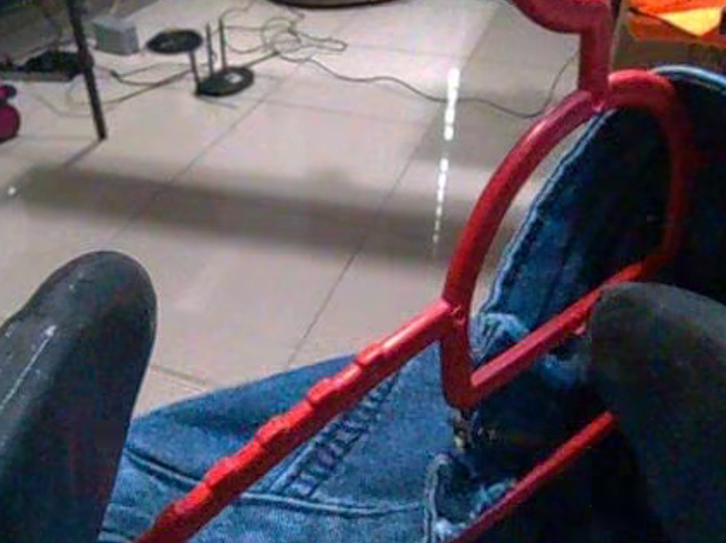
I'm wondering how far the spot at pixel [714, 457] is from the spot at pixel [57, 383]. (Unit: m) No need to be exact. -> 0.07 meters
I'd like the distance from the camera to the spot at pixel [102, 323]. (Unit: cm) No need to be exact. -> 8 centimeters
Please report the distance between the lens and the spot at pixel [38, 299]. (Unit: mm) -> 82 millimeters
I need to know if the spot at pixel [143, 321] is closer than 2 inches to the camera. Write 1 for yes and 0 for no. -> 0
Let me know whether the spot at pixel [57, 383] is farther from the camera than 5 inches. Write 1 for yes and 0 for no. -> 0
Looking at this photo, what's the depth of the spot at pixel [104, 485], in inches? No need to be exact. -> 3 inches
